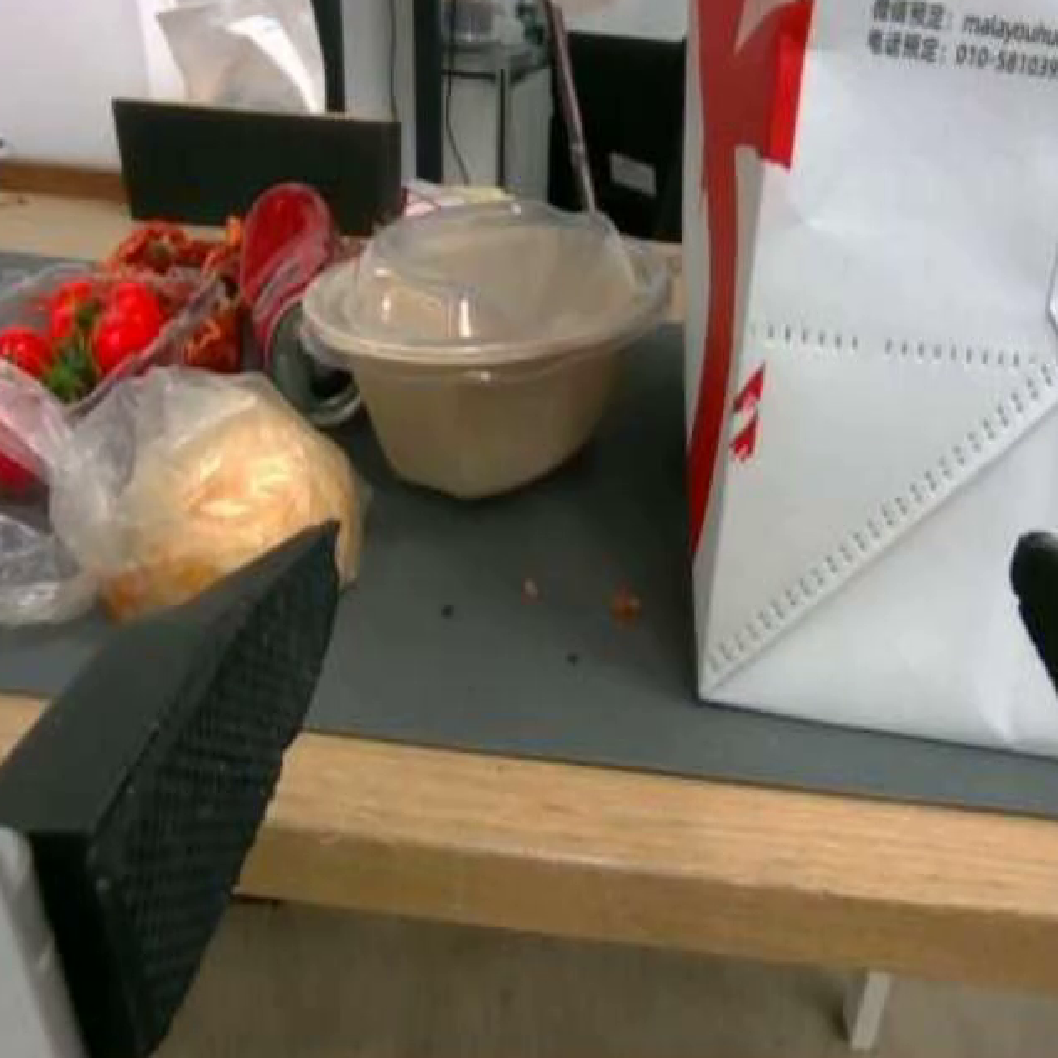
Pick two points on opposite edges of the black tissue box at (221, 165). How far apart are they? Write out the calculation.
Physical size ≈ 24.0 cm
Edge pixels: (119, 158), (400, 179)
Size in pixels = √((400 − 119)² + (179 − 158)²) = 282 px
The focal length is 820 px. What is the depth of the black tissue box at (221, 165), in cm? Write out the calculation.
Distance = focal length × physical size / size in pixels = 820 × 24.0 / 282 = 69.8 cm
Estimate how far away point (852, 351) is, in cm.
23.4
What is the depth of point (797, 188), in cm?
22.2
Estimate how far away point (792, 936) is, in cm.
23.2
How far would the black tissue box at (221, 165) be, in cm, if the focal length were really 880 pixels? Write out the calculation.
Distance = focal length × physical size / size in pixels = 880 × 24.0 / 282 = 74.9 cm
